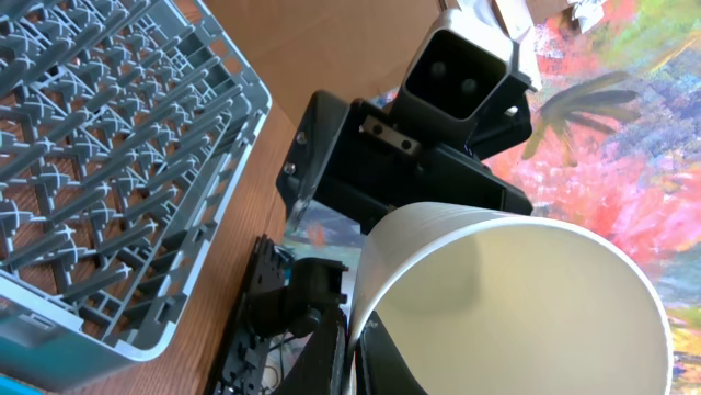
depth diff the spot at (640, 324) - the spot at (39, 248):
-18.2 centimetres
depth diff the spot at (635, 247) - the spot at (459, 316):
96.7 centimetres
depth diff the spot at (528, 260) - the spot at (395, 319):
-2.3 centimetres
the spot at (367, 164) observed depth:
22.7 centimetres
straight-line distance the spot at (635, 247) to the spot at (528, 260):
130.6 centimetres
